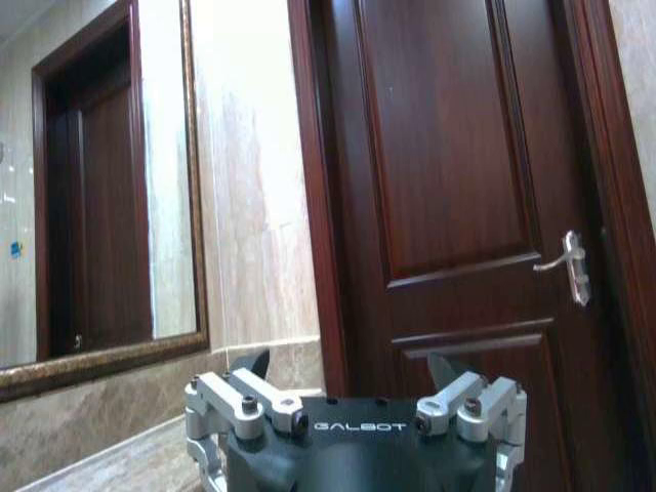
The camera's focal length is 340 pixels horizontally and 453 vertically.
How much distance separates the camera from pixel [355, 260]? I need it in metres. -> 1.11
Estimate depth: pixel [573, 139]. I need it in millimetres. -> 878
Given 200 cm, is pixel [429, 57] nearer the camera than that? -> Yes.
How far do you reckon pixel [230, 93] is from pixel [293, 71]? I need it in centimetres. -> 29
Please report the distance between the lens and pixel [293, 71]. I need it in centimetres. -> 111
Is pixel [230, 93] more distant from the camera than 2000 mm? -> No.
